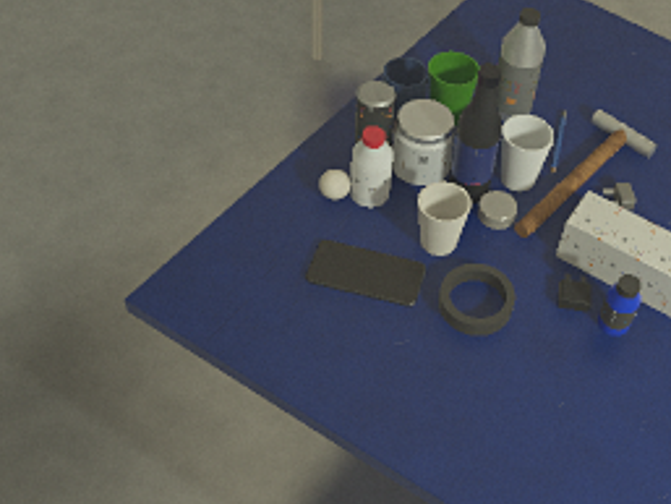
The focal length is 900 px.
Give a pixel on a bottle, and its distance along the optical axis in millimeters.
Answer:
(372, 168), 1237 millimeters

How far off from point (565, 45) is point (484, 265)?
538 mm

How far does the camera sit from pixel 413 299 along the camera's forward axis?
119.6cm

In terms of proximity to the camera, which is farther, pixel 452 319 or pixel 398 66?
pixel 398 66

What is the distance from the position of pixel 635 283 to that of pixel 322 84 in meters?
1.42

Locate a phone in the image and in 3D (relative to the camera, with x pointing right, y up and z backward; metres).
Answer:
(366, 272), at (0.043, -0.027, -1.222)

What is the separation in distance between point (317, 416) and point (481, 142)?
1.351 feet

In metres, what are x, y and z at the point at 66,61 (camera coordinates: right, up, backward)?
(-0.653, 0.479, -2.412)

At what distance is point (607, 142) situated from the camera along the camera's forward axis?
1354 millimetres

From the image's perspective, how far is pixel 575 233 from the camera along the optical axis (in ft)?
3.91

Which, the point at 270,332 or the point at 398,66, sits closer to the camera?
the point at 270,332

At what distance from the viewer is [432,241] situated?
1.22 m

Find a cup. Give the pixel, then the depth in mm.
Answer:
[442, 204], 1243 mm

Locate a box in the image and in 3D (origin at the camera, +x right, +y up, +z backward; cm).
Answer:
(635, 252), at (39.5, -0.3, -115.6)

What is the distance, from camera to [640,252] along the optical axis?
1.16 metres

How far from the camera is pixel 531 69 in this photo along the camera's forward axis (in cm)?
132.3

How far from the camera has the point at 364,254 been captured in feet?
4.07

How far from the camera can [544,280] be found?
1223mm

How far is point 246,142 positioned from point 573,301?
124.0cm

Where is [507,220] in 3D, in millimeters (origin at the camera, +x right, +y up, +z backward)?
(242, 43, -1264)
